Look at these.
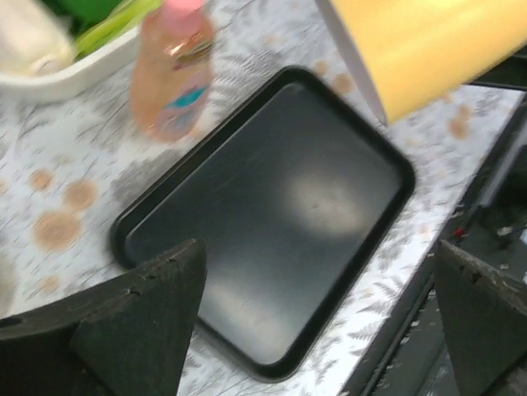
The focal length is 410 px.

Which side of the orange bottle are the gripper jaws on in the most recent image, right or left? right
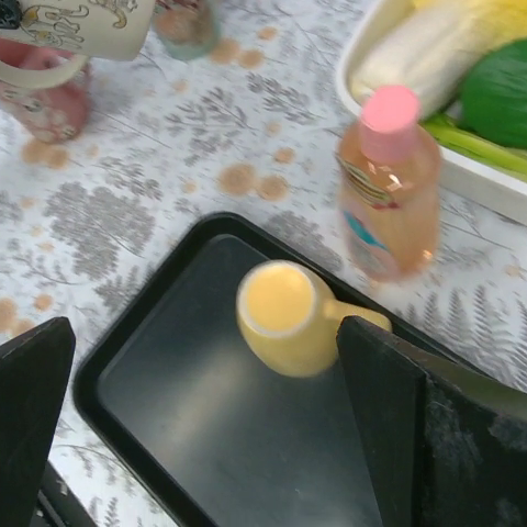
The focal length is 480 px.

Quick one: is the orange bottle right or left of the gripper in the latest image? right
